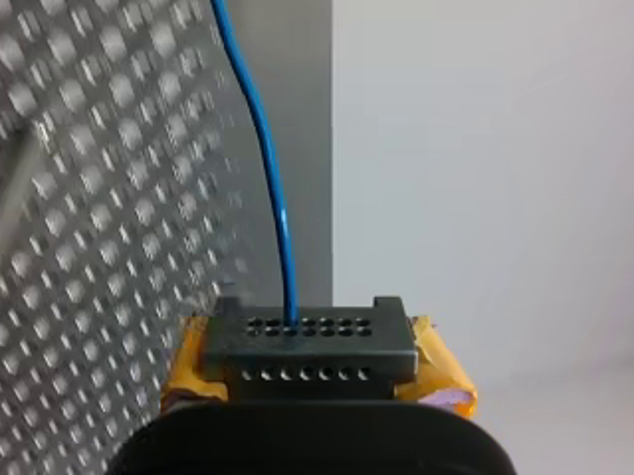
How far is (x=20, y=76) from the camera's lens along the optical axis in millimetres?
241

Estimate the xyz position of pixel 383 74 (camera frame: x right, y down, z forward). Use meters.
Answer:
(0.084, -0.207, 0.766)

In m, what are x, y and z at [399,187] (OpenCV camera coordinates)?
(0.146, -0.089, 1.065)

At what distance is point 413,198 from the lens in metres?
1.104

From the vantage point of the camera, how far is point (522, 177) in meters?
1.148

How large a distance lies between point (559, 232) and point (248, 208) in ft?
3.543

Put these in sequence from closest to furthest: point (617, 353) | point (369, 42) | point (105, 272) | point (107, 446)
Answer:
point (105, 272) < point (107, 446) < point (369, 42) < point (617, 353)

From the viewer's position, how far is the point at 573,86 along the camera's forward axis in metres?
1.085

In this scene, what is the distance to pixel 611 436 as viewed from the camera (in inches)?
50.24

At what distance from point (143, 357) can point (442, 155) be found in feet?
2.703

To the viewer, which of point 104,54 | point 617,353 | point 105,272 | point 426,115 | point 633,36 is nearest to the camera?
point 104,54

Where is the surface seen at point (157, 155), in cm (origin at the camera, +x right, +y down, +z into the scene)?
(-7.3, -3.7, 27.0)

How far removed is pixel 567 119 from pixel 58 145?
1.043 metres

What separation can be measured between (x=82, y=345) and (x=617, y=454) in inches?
49.01

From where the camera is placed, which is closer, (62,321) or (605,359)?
(62,321)

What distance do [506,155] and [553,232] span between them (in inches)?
8.88

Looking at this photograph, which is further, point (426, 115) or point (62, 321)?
point (426, 115)

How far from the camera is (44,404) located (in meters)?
0.325

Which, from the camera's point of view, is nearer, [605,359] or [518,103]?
[518,103]

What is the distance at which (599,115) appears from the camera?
1131 millimetres

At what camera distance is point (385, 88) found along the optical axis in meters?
0.794

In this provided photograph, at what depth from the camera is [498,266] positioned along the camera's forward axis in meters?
1.239

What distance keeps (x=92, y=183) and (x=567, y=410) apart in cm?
132.0
